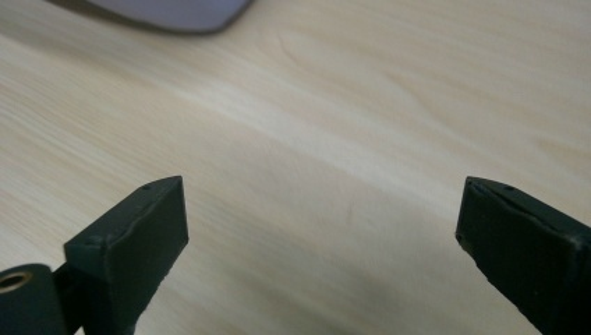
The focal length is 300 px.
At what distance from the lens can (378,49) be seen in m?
0.185

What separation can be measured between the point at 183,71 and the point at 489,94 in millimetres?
176

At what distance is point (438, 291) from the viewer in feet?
0.413

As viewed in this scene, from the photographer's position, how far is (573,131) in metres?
0.164

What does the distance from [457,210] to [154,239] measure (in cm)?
13.1

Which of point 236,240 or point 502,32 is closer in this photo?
point 236,240

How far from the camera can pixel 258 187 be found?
143mm

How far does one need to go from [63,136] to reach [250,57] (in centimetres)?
10.6

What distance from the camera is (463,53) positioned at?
0.187 meters

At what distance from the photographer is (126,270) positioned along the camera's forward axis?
6.2 centimetres

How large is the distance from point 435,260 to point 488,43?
14.8 centimetres

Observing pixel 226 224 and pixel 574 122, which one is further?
pixel 574 122

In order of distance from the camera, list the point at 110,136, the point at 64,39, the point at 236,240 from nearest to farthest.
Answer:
the point at 236,240, the point at 110,136, the point at 64,39

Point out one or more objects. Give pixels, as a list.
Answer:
- case (173, 13)

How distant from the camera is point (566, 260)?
5.9 cm

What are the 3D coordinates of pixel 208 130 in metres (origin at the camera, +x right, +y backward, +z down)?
(-0.044, -0.155, -0.019)

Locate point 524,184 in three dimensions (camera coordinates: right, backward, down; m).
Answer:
(0.114, -0.149, 0.009)

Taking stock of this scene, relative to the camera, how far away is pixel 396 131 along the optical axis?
0.523 ft
